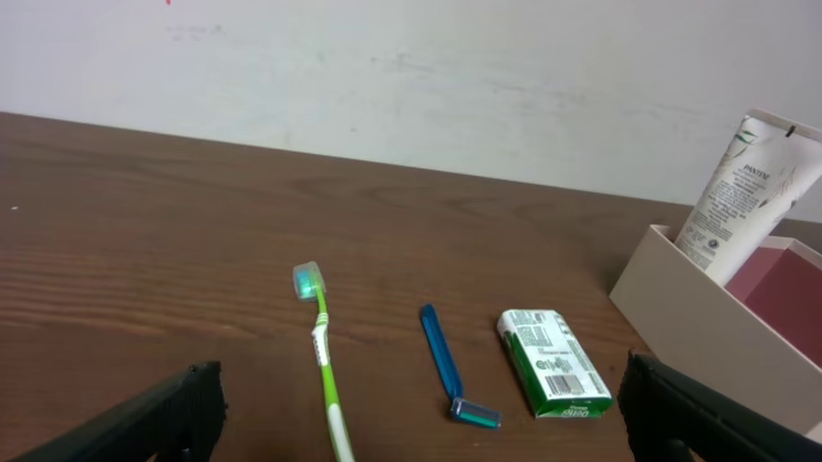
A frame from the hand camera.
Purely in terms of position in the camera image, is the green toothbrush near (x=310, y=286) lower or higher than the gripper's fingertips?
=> Higher
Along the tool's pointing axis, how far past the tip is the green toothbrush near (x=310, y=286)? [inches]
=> 8.6 inches
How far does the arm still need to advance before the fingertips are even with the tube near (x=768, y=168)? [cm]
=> 22.4 centimeters
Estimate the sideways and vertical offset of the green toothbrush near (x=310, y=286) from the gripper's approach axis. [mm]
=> Left by 86 millimeters; down by 120 millimeters
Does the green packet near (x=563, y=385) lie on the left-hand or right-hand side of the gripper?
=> Right
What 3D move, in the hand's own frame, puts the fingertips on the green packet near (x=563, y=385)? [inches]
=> Right by 4.1 inches; down by 5.9 inches; forward by 5.6 inches
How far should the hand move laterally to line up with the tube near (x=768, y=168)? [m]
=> Right by 0.261 meters
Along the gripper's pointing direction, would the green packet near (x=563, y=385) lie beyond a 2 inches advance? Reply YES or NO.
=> YES
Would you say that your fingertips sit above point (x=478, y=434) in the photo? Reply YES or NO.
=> YES
